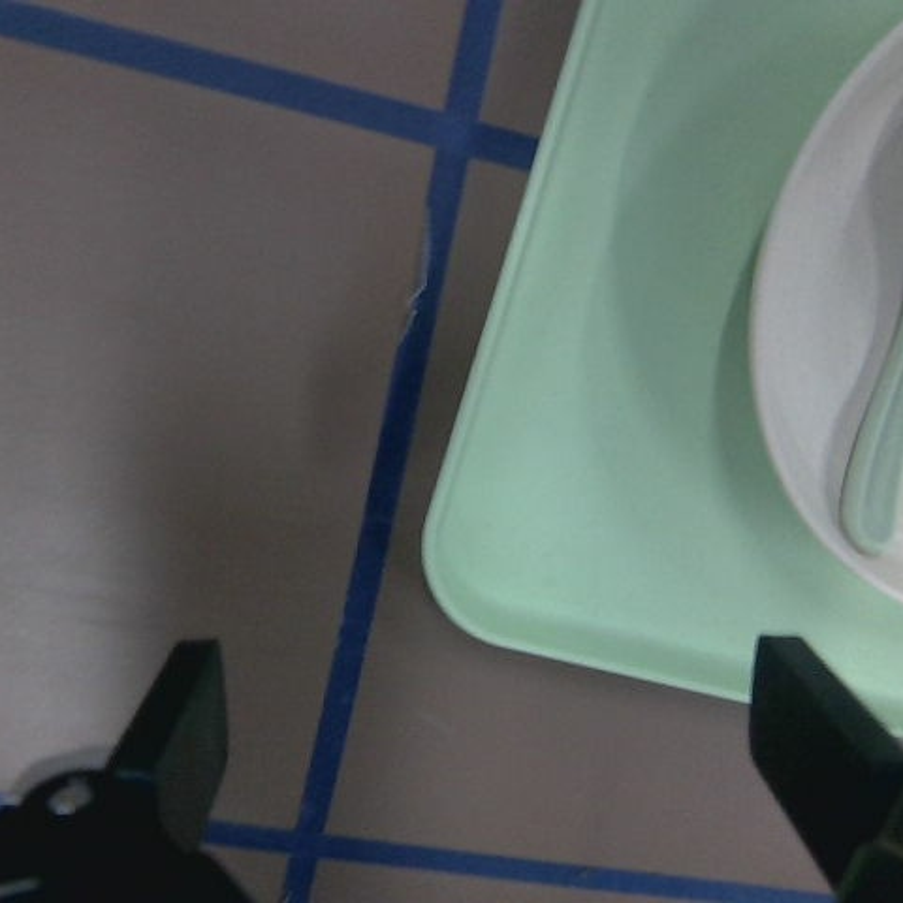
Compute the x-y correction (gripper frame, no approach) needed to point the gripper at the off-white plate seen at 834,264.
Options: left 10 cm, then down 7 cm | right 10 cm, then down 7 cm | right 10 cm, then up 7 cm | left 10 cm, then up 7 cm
right 10 cm, then up 7 cm
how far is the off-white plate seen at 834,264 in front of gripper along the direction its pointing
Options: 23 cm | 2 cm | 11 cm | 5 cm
11 cm
